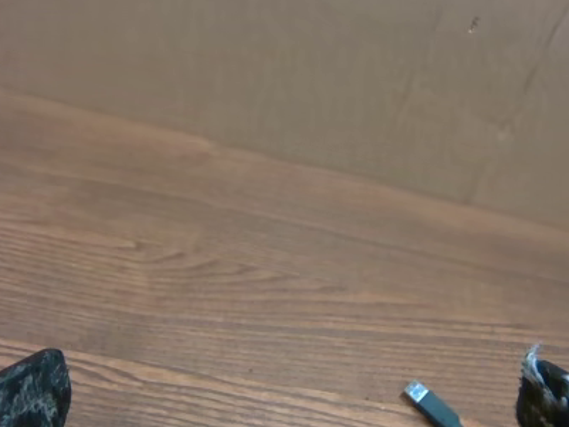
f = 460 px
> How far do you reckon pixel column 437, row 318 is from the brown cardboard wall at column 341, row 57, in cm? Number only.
33.2
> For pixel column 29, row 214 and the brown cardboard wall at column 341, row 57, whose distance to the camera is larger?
brown cardboard wall at column 341, row 57
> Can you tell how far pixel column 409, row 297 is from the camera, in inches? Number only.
16.7
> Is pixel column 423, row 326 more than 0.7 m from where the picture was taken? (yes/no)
No.
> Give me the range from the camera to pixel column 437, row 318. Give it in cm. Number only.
40.9
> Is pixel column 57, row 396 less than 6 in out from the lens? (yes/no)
Yes.
